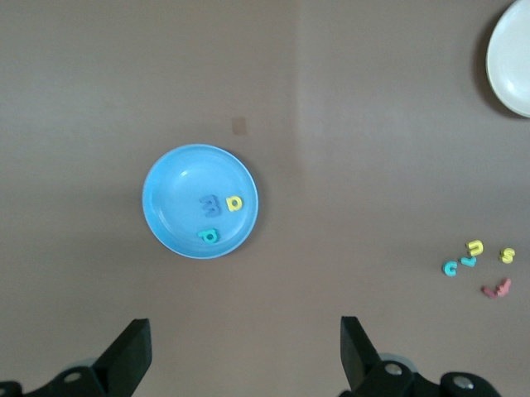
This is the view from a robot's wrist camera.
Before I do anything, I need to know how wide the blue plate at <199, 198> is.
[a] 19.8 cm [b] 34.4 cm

[a]

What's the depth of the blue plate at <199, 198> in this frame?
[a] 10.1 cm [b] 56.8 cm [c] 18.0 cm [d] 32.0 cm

[b]

